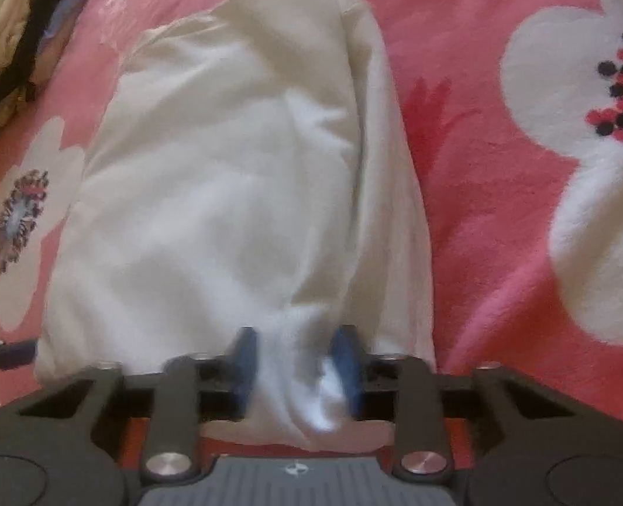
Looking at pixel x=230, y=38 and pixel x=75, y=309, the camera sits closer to pixel x=75, y=309.
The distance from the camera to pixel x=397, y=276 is 12.8 cm.
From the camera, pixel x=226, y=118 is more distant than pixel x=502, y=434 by 8.9 cm.
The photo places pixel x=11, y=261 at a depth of 29.7 cm.
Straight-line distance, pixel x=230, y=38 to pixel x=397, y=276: 12.2 cm.
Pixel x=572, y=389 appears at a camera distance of 11.7 cm.
